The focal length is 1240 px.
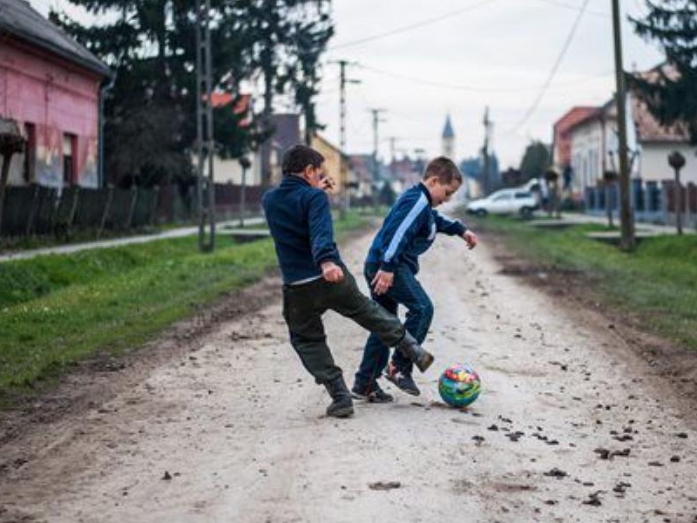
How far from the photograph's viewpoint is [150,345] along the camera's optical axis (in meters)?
11.7

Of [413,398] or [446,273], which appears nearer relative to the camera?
[413,398]

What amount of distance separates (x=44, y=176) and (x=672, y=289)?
1989cm

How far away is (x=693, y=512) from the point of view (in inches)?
217

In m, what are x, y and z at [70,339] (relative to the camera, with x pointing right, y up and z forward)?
(-2.66, -0.75, 12.03)

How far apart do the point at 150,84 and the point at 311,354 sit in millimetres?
38943

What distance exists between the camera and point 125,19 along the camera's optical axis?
4553cm

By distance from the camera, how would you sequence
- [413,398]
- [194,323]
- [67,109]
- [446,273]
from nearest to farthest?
1. [413,398]
2. [194,323]
3. [446,273]
4. [67,109]

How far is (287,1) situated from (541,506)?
52709mm

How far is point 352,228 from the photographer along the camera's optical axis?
4825 cm

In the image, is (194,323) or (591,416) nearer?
(591,416)

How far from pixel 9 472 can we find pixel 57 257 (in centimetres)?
1518

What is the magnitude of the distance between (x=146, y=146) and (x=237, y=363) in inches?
1350

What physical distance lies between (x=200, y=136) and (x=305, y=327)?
72.2 ft

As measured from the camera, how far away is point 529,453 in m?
6.72

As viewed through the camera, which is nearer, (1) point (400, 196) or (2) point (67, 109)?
(1) point (400, 196)

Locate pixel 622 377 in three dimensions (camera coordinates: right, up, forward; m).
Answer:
(2.14, -0.91, 9.59)

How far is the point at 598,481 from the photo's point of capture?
19.9 ft

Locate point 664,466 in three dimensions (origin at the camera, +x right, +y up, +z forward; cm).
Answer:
(166, -108, 644)

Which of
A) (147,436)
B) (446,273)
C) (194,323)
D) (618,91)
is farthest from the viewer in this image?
(618,91)

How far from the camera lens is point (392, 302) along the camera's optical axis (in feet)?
27.7

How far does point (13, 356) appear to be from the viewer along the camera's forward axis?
10.8 m

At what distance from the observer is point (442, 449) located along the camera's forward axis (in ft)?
22.3
